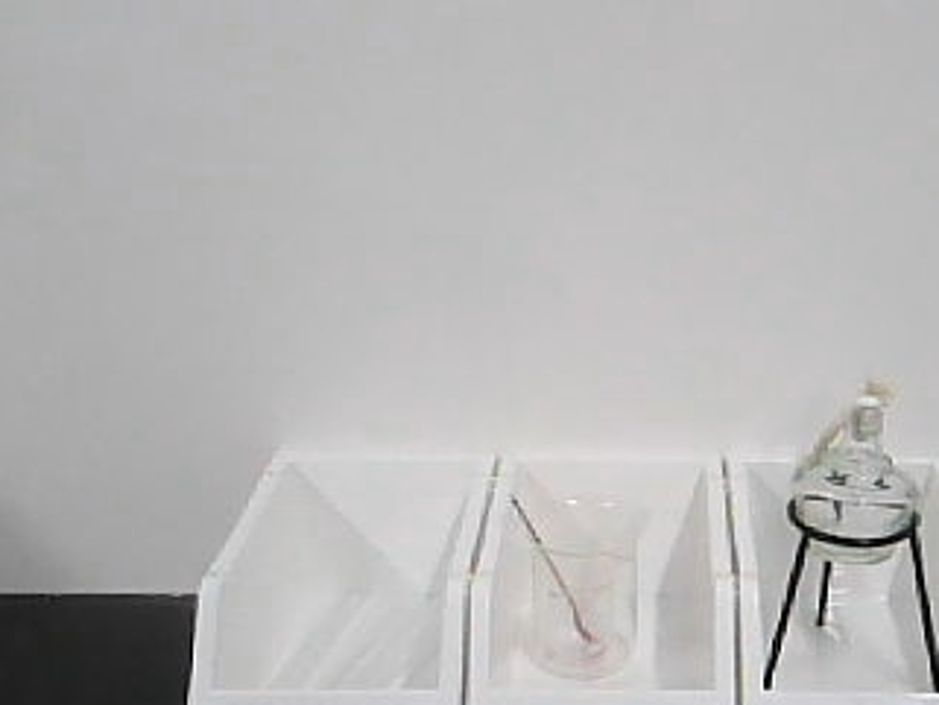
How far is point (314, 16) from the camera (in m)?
0.890
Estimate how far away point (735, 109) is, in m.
0.909
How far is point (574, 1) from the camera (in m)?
0.882
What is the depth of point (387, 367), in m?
0.982
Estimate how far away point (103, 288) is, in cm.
96.7
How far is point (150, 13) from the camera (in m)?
0.895
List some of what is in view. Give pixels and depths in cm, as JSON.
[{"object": "round glass flask", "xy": [858, 501], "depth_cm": 90.6}, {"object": "glass beaker in bin", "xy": [583, 542], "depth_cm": 101.5}, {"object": "stirring rod in beaker", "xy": [571, 601], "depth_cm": 98.8}]
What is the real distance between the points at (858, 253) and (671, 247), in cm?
12.3
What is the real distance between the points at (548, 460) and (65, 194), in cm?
36.2
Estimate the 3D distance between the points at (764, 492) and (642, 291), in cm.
16.4
